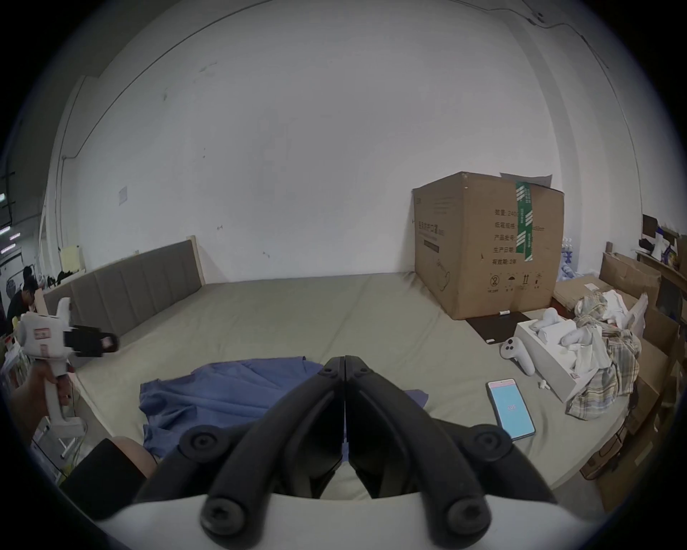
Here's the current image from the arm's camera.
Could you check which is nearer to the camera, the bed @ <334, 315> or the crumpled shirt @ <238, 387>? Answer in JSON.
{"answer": "crumpled shirt"}
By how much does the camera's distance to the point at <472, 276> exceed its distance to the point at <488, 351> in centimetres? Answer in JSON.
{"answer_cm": 13.6}
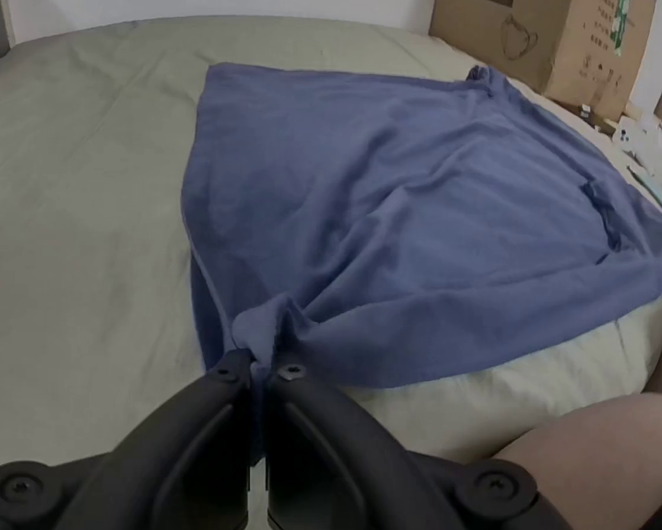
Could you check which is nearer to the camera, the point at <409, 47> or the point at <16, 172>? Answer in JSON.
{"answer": "point at <16, 172>"}
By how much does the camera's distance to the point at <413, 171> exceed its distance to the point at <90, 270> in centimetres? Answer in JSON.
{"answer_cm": 11.9}
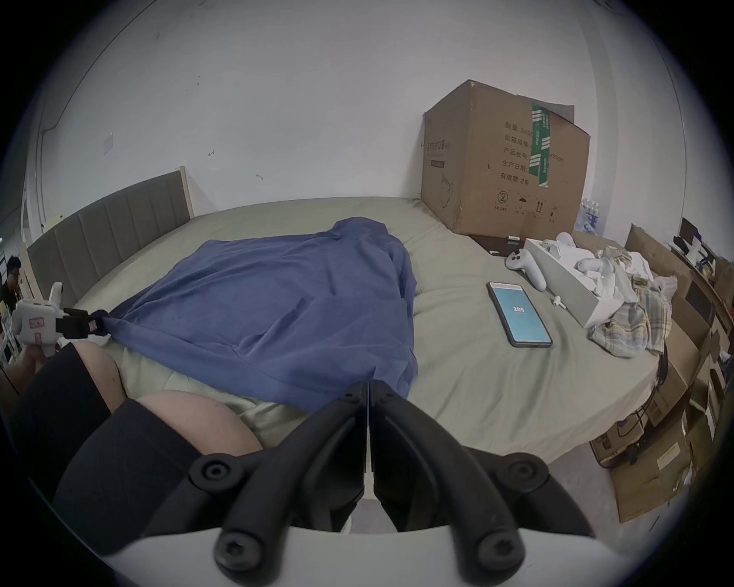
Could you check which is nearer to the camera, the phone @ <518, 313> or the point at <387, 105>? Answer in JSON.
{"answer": "phone @ <518, 313>"}
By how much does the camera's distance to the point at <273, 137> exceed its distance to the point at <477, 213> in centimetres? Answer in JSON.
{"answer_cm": 33.2}
